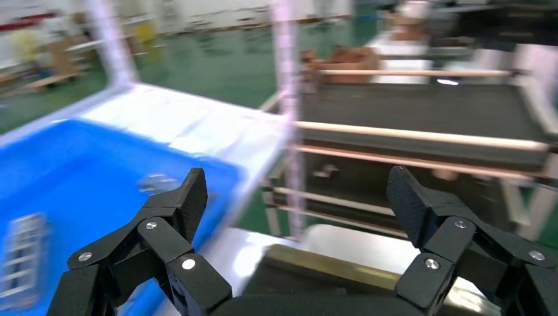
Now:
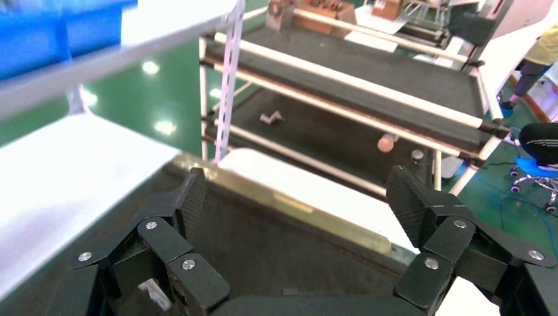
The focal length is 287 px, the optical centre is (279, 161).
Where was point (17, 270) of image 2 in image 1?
out of view
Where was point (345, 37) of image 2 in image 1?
[374, 81]
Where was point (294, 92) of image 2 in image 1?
[343, 152]
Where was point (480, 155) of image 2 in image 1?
[546, 174]
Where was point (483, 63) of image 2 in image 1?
[522, 72]
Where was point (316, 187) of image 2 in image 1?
[389, 249]
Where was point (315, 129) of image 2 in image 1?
[369, 172]
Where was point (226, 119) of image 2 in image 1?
[297, 205]
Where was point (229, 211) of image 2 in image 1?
[323, 291]
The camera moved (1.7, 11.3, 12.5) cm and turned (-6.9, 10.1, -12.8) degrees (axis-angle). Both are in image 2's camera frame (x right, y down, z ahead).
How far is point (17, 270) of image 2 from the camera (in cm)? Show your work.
Match in image 1: out of view, so can't triangulate
Depth ≈ 48.5 cm
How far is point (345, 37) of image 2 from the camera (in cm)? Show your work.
Match in image 1: (374, 81)
Lens distortion: small
Corrected for the turn = (374, 81) rotated by (6.9, -10.1, 12.8) degrees = (342, 65)
Shift in y = 65 − 37 = 28 px
Pixels from centre = 65 − 161 = -96 px
Depth = (focal length × move down − pixels from centre × move ahead) / shift = (287 × 11.3 − (-96) × 12.5) / 28 = (3243.1 − (-1200)) / 28 = 4443.1 / 28 = 158.7 cm
